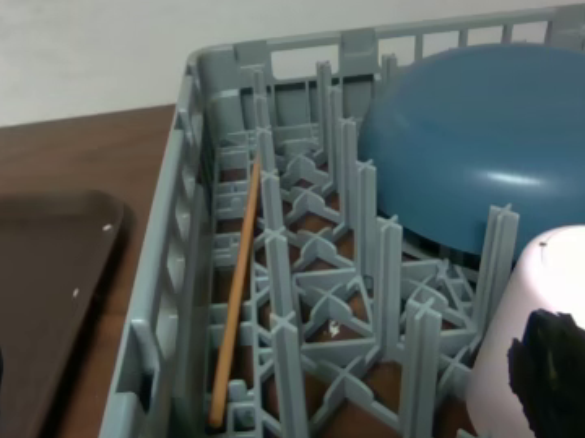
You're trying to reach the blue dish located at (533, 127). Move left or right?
right
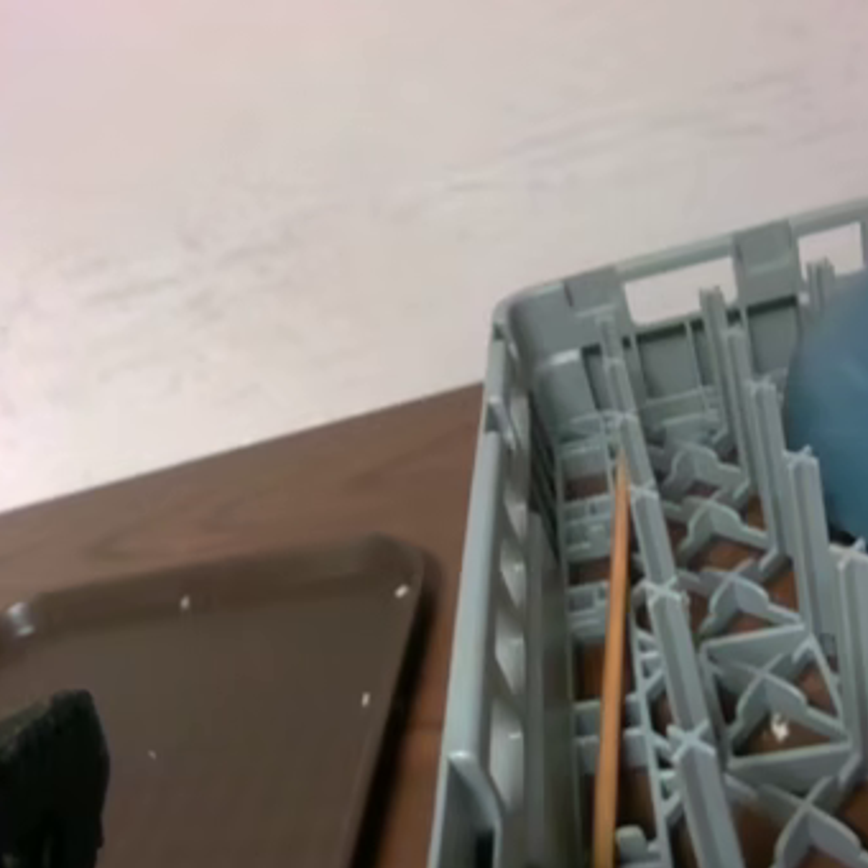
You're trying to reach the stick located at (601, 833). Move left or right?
right
